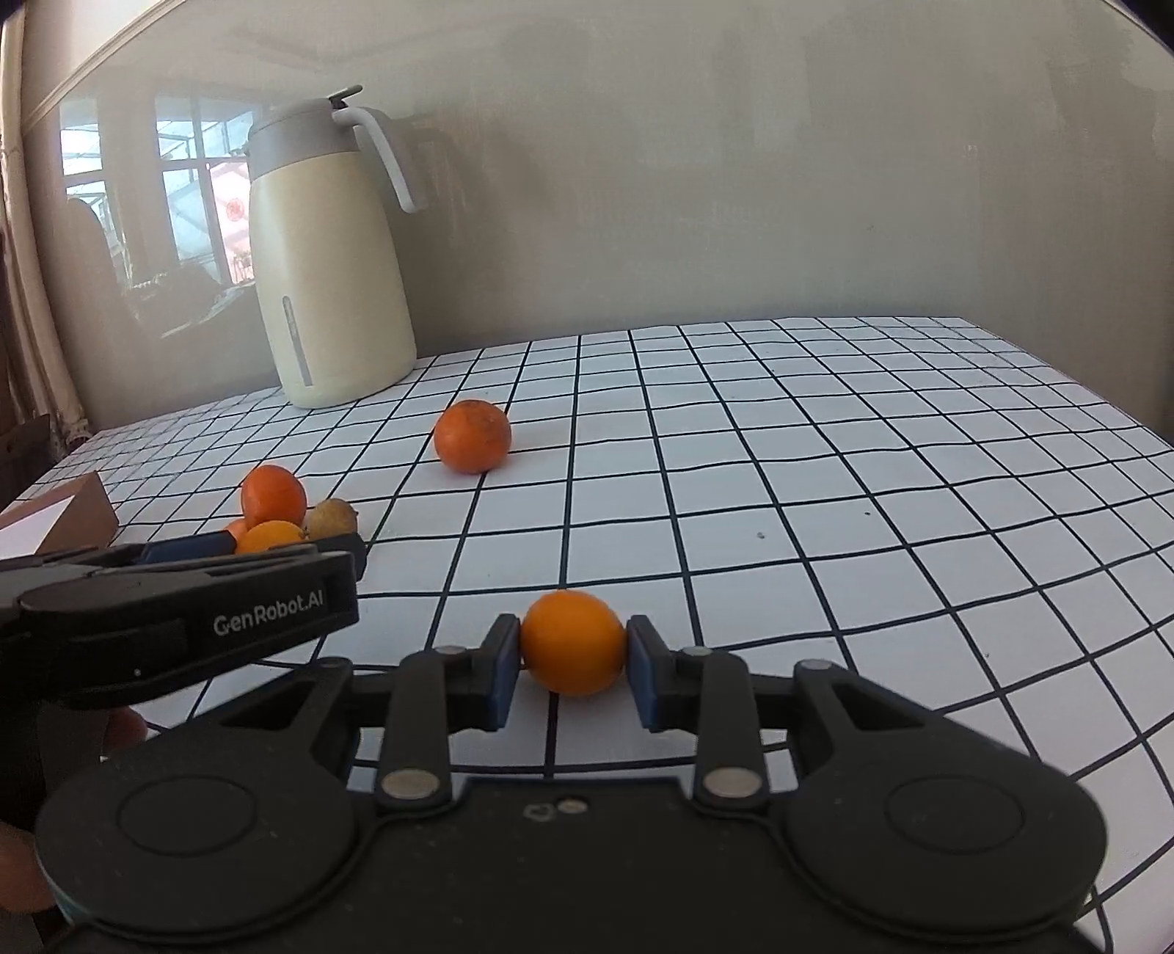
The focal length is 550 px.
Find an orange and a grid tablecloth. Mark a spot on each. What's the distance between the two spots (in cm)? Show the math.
Orange: at (573, 643), depth ≈ 13.1 cm
Grid tablecloth: at (844, 514), depth ≈ 21.6 cm
Offset in the image plane ≈ 12.0 cm
Depth offset = 21.6 - 13.1 = 8.5 cm
Distance = √(offset in the image plane² + depth offset²) = √(12.0² + 8.5²) = 14.7 cm
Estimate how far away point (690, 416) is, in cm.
32.0
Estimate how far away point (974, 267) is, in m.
0.454
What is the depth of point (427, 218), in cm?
47.4
